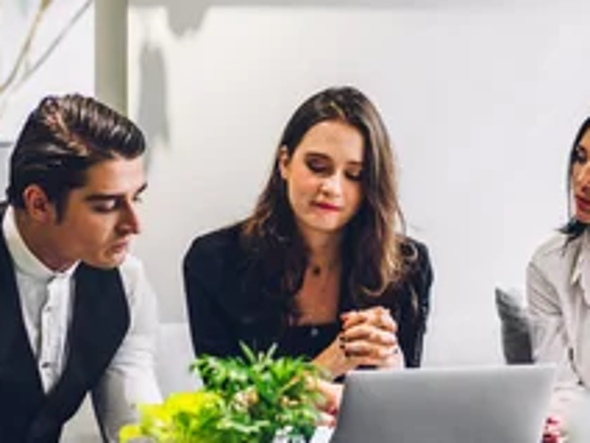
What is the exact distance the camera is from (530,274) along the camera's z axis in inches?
178

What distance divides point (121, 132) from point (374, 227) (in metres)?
0.79

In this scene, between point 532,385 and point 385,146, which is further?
point 385,146

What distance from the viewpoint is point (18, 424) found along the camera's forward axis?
3830mm

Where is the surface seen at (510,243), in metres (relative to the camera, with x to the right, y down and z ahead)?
(0.54, 0.06, 5.20)

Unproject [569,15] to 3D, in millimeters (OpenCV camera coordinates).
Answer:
(695, -523, 5244)

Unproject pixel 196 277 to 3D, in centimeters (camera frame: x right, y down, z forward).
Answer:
(-21, 12, 438)

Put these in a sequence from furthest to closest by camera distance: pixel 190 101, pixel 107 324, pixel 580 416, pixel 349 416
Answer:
pixel 190 101, pixel 107 324, pixel 349 416, pixel 580 416

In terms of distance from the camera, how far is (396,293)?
14.4 ft

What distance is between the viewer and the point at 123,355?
400 cm

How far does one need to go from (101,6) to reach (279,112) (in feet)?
1.80

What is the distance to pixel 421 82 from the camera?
5.15m

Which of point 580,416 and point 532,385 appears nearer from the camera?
point 580,416

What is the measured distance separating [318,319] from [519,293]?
0.61 m

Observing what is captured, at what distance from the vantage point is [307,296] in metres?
4.37

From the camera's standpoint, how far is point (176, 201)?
4958 millimetres

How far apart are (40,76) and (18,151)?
27.9 feet

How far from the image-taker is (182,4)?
4908 millimetres

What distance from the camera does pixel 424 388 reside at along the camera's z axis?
3.25 m

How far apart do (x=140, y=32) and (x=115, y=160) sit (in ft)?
3.97

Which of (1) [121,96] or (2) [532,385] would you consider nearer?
(2) [532,385]

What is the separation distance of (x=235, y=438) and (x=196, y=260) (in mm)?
1325

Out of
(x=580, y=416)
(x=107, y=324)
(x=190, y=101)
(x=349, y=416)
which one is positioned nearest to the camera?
(x=580, y=416)
